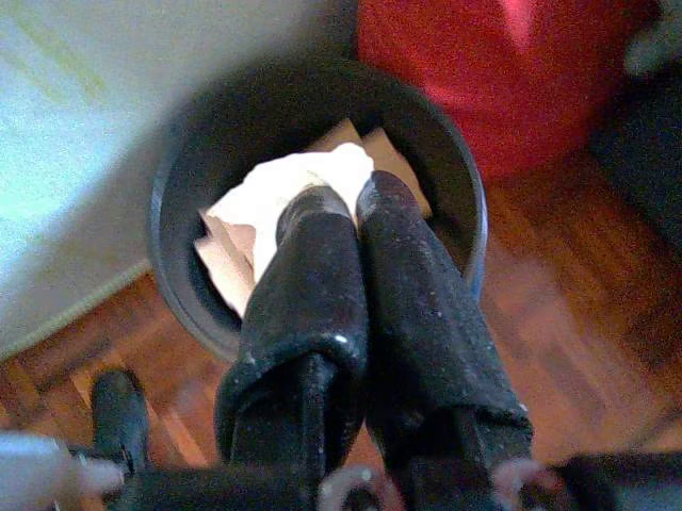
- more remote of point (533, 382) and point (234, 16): point (533, 382)
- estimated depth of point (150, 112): 0.372m
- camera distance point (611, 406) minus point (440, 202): 0.212m
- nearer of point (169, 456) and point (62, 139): point (62, 139)
